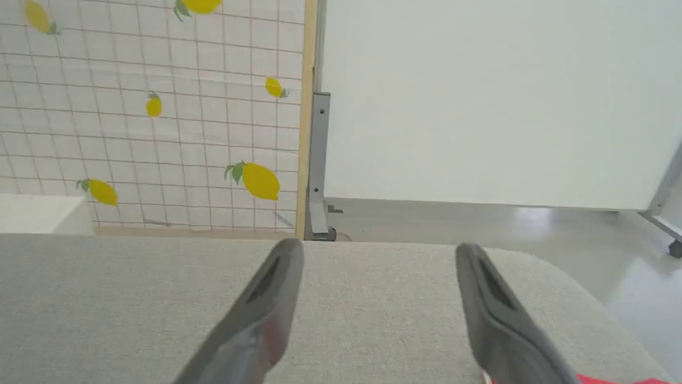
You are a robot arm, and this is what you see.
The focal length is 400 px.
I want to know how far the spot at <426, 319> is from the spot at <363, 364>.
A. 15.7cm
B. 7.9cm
B. 7.9cm

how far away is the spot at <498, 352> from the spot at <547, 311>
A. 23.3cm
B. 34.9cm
B. 34.9cm

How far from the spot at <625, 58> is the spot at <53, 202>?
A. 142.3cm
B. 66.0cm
A. 142.3cm

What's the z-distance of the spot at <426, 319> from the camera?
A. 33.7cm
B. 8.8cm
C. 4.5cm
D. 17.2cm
A. 33.7cm

